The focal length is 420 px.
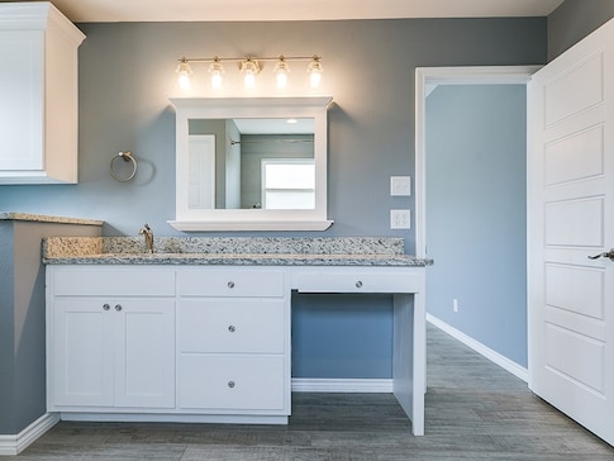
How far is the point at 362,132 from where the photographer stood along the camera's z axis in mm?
2619

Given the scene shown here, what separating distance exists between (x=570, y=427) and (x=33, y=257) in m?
2.73

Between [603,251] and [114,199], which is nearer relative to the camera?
[603,251]

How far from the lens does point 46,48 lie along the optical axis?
225 centimetres

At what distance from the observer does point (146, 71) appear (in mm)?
2582

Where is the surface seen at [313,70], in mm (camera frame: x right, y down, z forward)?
(33, -945, 2529)

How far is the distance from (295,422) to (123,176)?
1757 mm

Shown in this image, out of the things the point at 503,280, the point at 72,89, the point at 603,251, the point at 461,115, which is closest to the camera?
the point at 603,251

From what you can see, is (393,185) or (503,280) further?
(503,280)

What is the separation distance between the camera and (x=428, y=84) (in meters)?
2.75

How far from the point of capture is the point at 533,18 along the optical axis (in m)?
2.67

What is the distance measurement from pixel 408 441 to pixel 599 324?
1.03 meters

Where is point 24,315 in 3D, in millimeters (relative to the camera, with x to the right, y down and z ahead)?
(-1267, 384, 1818)

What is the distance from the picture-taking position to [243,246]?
2.57 metres

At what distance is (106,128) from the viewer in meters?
2.57

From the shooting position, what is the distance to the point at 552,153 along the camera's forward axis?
237cm

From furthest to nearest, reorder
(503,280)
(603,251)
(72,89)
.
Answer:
(503,280) → (72,89) → (603,251)

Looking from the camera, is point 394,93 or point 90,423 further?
point 394,93

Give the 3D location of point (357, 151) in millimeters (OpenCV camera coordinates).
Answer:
(305, -481, 2617)

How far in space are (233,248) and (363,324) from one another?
36.5 inches

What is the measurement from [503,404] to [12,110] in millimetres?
3182

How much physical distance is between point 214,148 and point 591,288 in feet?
6.91

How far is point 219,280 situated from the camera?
6.58 ft
